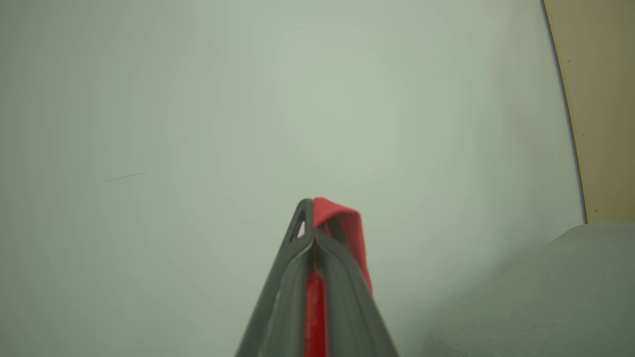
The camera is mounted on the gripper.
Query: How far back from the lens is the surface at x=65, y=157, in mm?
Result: 536mm
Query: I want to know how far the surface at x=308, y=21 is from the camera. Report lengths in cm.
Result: 65.7cm
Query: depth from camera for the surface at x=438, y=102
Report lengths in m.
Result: 0.791m
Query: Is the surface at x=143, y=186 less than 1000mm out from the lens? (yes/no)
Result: yes
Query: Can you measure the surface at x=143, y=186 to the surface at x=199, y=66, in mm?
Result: 330mm
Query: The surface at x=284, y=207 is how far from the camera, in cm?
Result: 71.0cm
